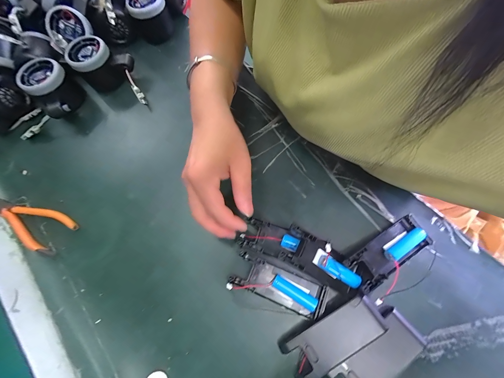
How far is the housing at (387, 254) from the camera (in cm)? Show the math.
Edge pixels: (361, 290), (429, 237)
Actual size ≈ 9.5 cm
Size in the image = √((429 - 361)² + (290 - 237)²) = 86 px
Focal length ≈ 220 px
Distance from the camera = focal length · actual size / size in the image = 220 · 9.5 / 86 = 24.3 cm
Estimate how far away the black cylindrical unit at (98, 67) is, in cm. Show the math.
Edge pixels: (73, 40), (119, 86)
Actual size ≈ 10.0 cm
Size in the image = √((119 - 73)² + (86 - 40)²) = 65 px
Distance from the camera = focal length · actual size / size in the image = 220 · 10.0 / 65 = 33.8 cm
